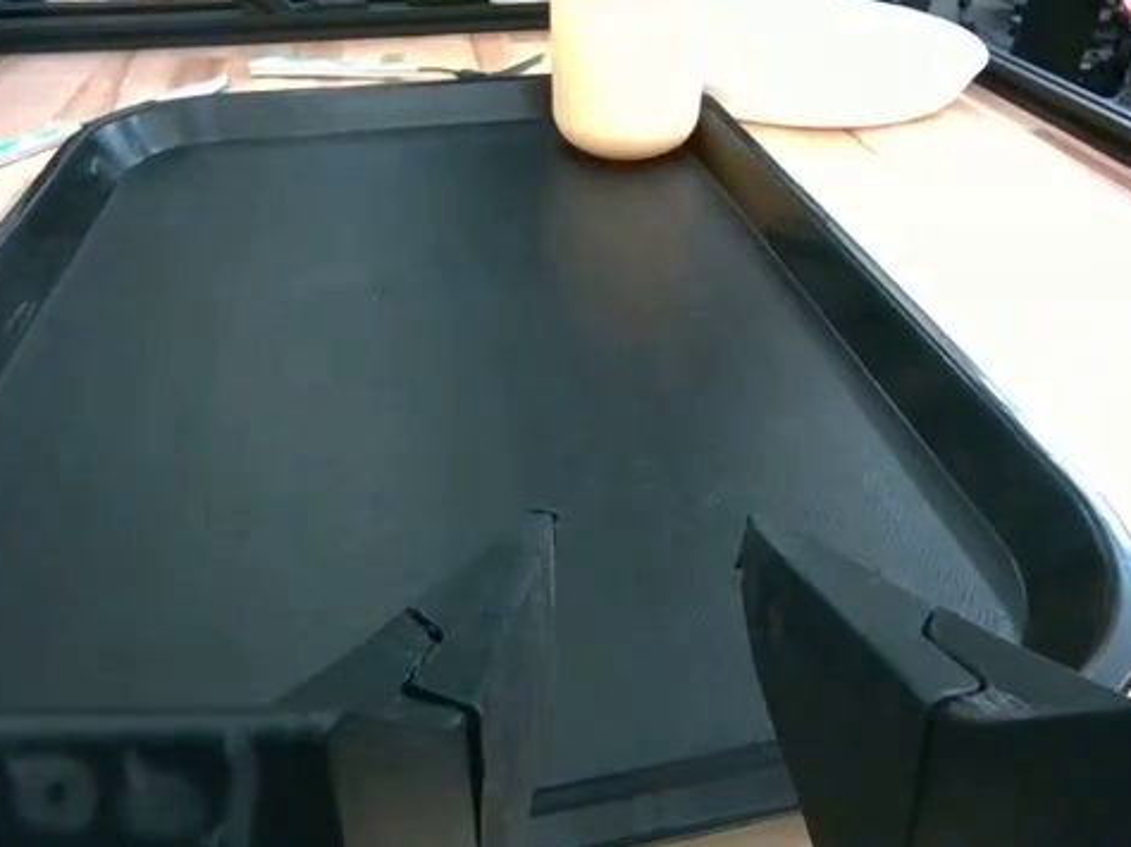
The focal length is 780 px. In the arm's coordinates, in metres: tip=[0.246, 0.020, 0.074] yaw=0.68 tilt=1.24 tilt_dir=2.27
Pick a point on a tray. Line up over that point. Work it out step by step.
Tray: pixel (332, 328)
Where the gripper would land: (657, 783)
Offset right in the image ≈ -0.117 m
Offset up in the image ≈ 0.187 m
Image right, in the arm's axes = (cos(yaw), sin(yaw)) = (cos(0.68), sin(0.68)) = (0.778, 0.629)
Image up, in the arm's axes = (-sin(yaw), cos(yaw)) = (-0.629, 0.778)
Move = offset right × image right + offset up × image up = -0.117 × (0.778, 0.629) + 0.187 × (-0.629, 0.778) = (-0.209, 0.072) m
Target = tip + move = (0.246, 0.020) + (-0.209, 0.072) = (0.037, 0.092) m
Length of the move = √((-0.209)² + 0.072²) = 0.221 m
Lined up before moving (within 0.02 m)? 0.221 ≥ 0.02, so no
